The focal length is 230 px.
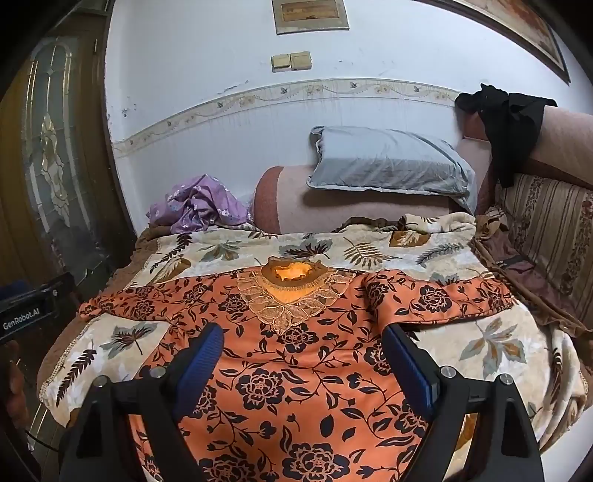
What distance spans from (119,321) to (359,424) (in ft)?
1.944

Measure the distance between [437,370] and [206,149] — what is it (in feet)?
3.793

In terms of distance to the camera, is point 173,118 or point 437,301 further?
point 173,118

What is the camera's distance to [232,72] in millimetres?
741

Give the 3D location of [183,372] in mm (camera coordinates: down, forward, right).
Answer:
(44, 74, -47)

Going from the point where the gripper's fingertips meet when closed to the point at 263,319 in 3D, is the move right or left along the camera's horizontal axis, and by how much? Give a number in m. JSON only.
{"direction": "left", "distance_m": 0.075}

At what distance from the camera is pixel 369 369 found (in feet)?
1.017

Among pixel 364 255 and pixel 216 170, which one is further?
pixel 216 170

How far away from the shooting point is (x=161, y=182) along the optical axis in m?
1.023

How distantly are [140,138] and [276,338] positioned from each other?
1275mm

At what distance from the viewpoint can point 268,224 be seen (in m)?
0.786

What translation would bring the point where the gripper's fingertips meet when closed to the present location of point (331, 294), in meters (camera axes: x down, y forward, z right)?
(0.034, 0.357, 0.066)

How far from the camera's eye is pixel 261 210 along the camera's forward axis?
2.613 ft

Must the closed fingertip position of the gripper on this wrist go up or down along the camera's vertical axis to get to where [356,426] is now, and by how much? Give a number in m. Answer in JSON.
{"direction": "down", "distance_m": 0.175}

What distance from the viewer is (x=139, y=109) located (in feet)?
2.631

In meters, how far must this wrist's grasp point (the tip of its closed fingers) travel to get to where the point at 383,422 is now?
0.227

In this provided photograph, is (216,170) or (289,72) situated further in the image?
(216,170)

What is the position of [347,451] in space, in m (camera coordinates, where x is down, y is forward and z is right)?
(0.232, 0.203, 0.057)

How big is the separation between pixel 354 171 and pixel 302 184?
19.9 cm

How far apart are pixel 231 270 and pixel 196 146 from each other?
738mm

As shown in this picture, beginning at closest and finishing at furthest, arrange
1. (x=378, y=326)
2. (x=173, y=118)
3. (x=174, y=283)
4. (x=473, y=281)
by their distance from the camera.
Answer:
(x=378, y=326) < (x=473, y=281) < (x=174, y=283) < (x=173, y=118)

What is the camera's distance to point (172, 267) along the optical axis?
0.614 m

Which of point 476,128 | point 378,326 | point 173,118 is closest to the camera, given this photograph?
point 378,326

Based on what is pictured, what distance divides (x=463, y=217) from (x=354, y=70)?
2.489 feet

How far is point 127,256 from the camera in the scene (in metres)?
1.034

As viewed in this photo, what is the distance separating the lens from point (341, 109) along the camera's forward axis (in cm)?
81.4

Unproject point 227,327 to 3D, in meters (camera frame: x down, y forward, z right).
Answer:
(0.131, 0.423, -0.146)
